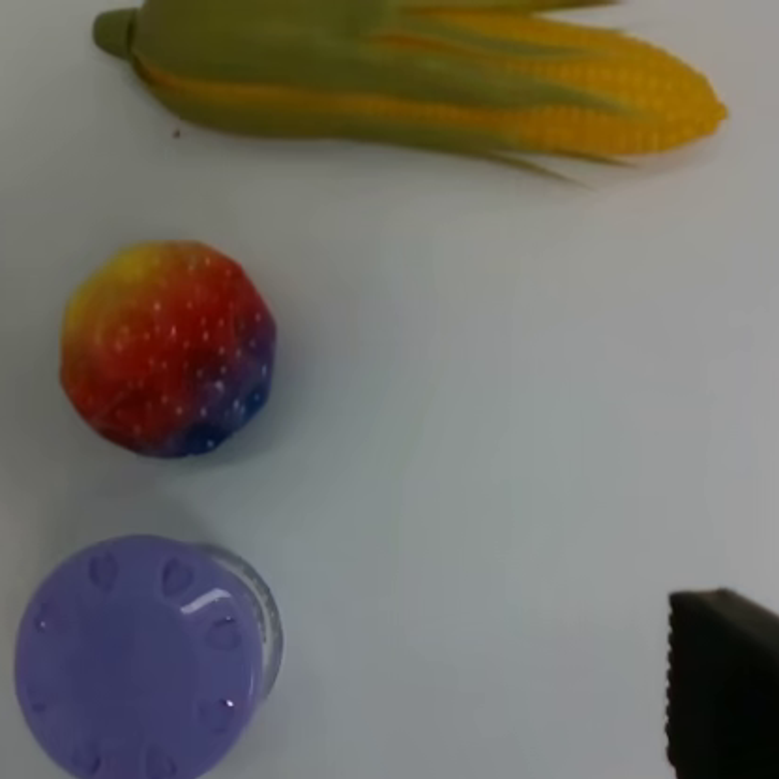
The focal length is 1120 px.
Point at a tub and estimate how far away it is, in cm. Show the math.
Position in the image: (139, 663)
Endpoints: (37, 590), (246, 725)
Apparent size = sqrt((246 - 37)^2 + (725 - 590)^2) = 249 px
Physical size ≈ 7.9 cm
Depth = focal length * physical size / apparent size = 1120 * 7.9 / 249 = 35.5 cm
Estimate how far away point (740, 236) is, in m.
0.364
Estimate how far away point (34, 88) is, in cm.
41.9
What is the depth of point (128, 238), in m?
0.408
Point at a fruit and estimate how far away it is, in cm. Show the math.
Position in the image: (169, 349)
Endpoints: (60, 348), (274, 348)
Apparent size = 274 - 60 = 214 px
Physical size ≈ 6.6 cm
Depth = focal length * physical size / apparent size = 1120 * 6.6 / 214 = 34.5 cm
